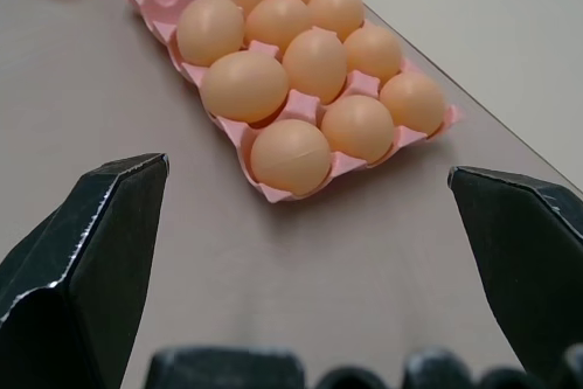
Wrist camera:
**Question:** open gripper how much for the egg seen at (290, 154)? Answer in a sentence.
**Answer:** My estimate is 40 mm.

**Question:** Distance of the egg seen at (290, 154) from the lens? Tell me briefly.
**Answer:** Maybe 220 mm.

